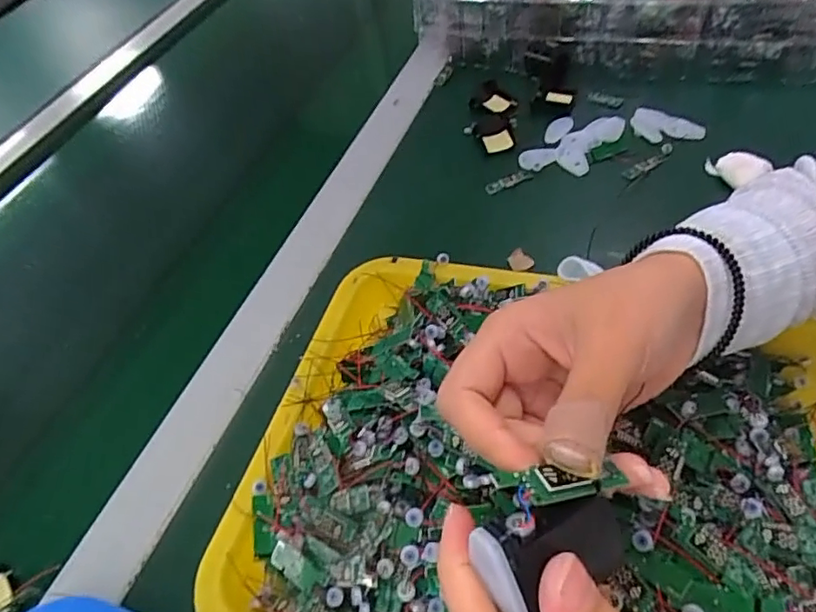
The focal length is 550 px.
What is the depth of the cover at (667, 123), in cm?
49.5
